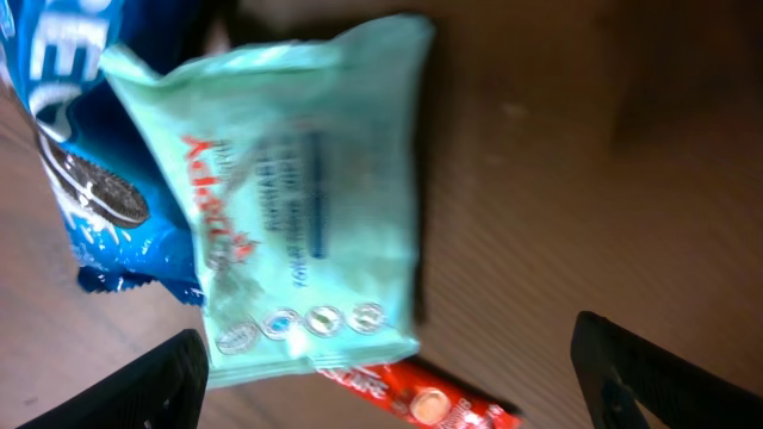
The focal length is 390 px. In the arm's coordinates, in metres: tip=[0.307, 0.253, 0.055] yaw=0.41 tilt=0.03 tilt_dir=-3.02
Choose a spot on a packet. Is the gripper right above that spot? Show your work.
Packet: at (128, 231)
Where the gripper would land: (384, 235)
Gap right in the picture ≈ -0.081 m
Gap up in the picture ≈ 0.014 m
Picture right, in the arm's axes = (cos(yaw), sin(yaw)) = (cos(0.41), sin(0.41)) = (0.917, 0.399)
Picture up, in the arm's axes = (-sin(yaw), cos(yaw)) = (-0.399, 0.917)
Move = gap right × picture right + gap up × picture up = -0.081 × (0.917, 0.399) + 0.014 × (-0.399, 0.917) = (-0.080, -0.019) m
Goal = tip + move = (0.307, 0.253) + (-0.080, -0.019) = (0.227, 0.234) m
Length of the move = √((-0.080)² + (-0.019)²) = 0.082 m
Lined up (within 0.02 m)? 0.082 ≥ 0.02, so no
